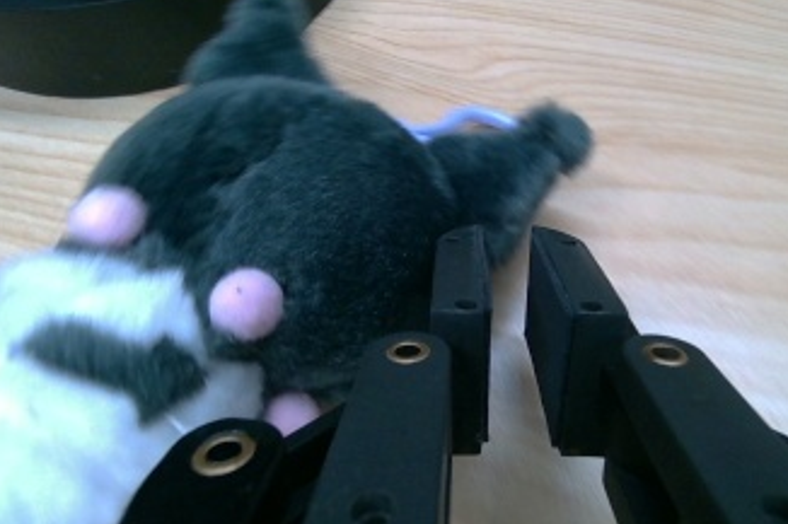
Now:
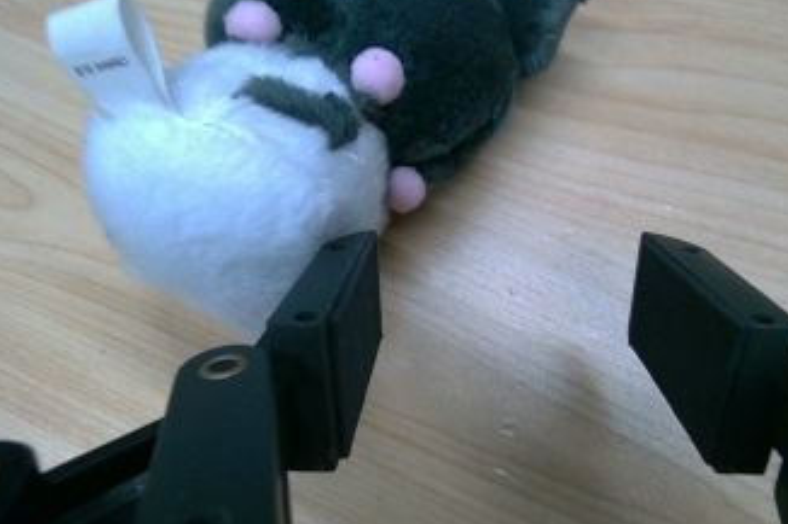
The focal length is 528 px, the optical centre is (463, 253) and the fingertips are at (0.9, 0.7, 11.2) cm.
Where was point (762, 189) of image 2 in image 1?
[720, 332]
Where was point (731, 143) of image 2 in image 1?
[680, 275]
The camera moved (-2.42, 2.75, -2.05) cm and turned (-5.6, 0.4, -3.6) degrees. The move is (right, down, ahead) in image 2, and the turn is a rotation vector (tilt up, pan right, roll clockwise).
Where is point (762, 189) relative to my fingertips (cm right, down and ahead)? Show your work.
In image 1: (720, 332)
Lens distortion: small
Corrected for the turn = (720, 332) rotated by (5.6, -0.4, 3.6) degrees = (709, 295)
Disparity in y = 295 - 189 = 106 px
Pixels from centre = 295 - 253 = 42 px
Depth = (focal length * move down - pixels from centre * move ahead) / disparity = (528 * 2.75 - 42 * (-2.05)) / 106 = (1452 - (-86.1)) / 106 = 1538.1 / 106 = 14.5 cm
Right of the camera = (x - centre x) * depth / focal length = (762 - 463) * 14.5 / 528 = 8.2 cm
Down from the camera = (y - centre y) * depth / focal length = (189 - 253) * 14.5 / 528 = -1.8 cm
From the fingertips = (right, down, depth) - fingertips = (8.2, -1.8, 14.5) - (0.9, 0.7, 11.2) = (7.3, -2.5, 3.3) cm
If I closed now, would that point be between the fingertips? no
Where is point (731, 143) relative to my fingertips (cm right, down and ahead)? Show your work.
In image 1: (680, 275)
Lens distortion: small
Corrected for the turn = (680, 275) rotated by (5.6, -0.4, 3.6) degrees = (675, 237)
Disparity in y = 237 - 143 = 94 px
Pixels from centre = 237 - 253 = -16 px
Depth = (focal length * move down - pixels from centre * move ahead) / disparity = (528 * 2.75 - (-16) * (-2.05)) / 94 = (1452 - 32.8) / 94 = 1419.2 / 94 = 15.1 cm
Right of the camera = (x - centre x) * depth / focal length = (731 - 463) * 15.1 / 528 = 7.7 cm
Down from the camera = (y - centre y) * depth / focal length = (143 - 253) * 15.1 / 528 = -3.1 cm
From the fingertips = (right, down, depth) - fingertips = (7.7, -3.1, 15.1) - (0.9, 0.7, 11.2) = (6.8, -3.8, 3.9) cm
If I closed now, would that point be between the fingertips? no
